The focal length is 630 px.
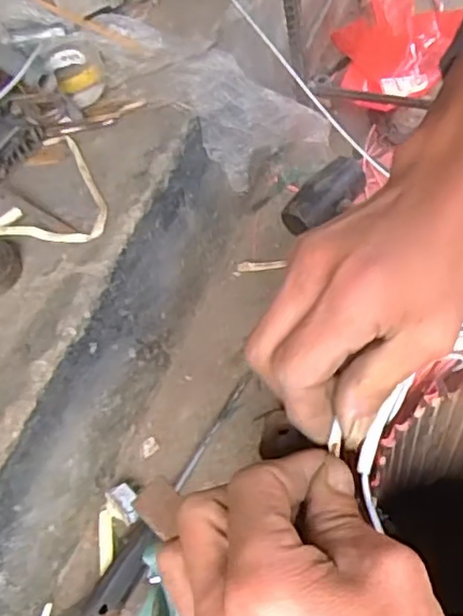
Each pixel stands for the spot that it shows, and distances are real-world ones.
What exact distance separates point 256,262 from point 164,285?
143mm

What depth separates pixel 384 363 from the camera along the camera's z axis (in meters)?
0.27

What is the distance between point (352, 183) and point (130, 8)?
319mm

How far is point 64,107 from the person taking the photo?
61.8cm

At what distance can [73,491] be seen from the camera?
55.6cm

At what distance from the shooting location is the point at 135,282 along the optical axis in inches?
22.66

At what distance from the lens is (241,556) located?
217 mm

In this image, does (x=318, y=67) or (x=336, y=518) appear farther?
(x=318, y=67)

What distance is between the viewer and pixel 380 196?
10.90 inches

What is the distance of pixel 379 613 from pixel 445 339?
113 mm

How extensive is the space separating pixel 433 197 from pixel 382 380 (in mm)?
83

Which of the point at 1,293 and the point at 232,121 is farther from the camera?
the point at 232,121

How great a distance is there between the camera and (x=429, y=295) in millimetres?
248

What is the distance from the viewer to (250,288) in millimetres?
731

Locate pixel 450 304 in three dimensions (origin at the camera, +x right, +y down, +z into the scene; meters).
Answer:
(0.093, -0.002, 0.252)

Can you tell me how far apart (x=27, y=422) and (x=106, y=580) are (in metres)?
0.16

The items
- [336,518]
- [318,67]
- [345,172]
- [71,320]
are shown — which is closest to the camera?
[336,518]

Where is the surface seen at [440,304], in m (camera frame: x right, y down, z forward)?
(0.088, -0.002, 0.251)

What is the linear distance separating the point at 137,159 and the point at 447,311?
0.41 m

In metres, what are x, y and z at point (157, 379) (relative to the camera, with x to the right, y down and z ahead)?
(-0.068, 0.069, 0.637)

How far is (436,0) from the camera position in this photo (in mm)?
985

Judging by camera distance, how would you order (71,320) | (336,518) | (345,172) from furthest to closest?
(345,172) → (71,320) → (336,518)

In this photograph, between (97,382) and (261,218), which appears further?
(261,218)
